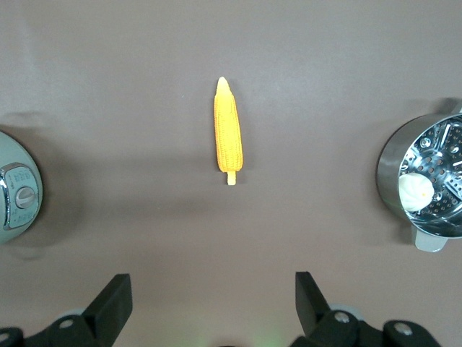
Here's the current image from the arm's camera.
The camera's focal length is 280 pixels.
aim check on the corn, tolerance 1 inch
nope
How much does the wrist need to advance for the fingertips to be even with the corn? No need to be exact.
15 inches
